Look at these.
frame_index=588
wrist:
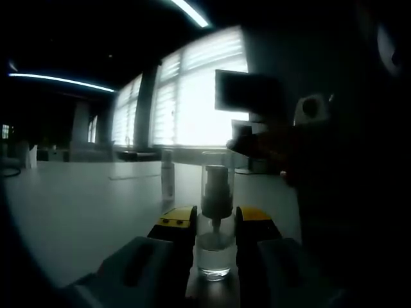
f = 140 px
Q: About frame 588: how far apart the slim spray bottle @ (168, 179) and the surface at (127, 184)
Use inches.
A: My estimate is 8.8 inches.
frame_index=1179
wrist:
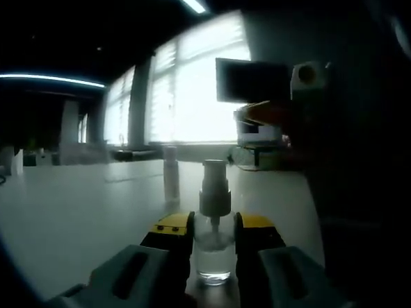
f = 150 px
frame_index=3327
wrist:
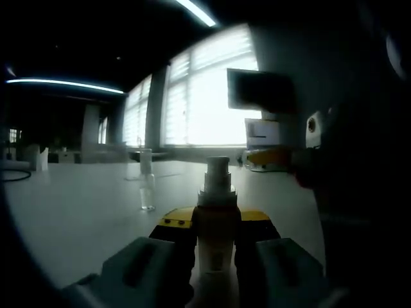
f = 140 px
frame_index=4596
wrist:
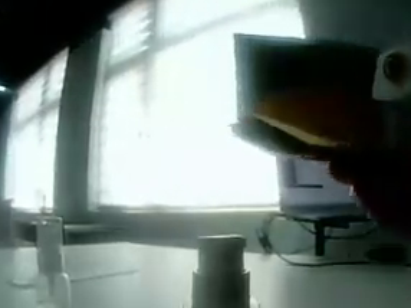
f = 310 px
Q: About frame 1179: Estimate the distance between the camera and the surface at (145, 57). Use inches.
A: Maybe 96.1 inches.
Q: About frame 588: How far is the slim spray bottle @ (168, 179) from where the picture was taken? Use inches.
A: I'd say 11.4 inches.
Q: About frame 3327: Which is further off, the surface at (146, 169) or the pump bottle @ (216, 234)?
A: Farther: the surface at (146, 169)
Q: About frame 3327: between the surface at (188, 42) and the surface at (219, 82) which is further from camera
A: The surface at (188, 42) lies farther out.
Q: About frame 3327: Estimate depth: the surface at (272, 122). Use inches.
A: Maybe 37.7 inches.
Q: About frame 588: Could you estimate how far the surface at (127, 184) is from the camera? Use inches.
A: The camera is 15.6 inches from the surface at (127, 184).
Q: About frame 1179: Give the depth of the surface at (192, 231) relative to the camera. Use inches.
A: 3.8 inches or so.
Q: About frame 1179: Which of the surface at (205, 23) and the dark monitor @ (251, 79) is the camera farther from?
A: The more distant is the surface at (205, 23).
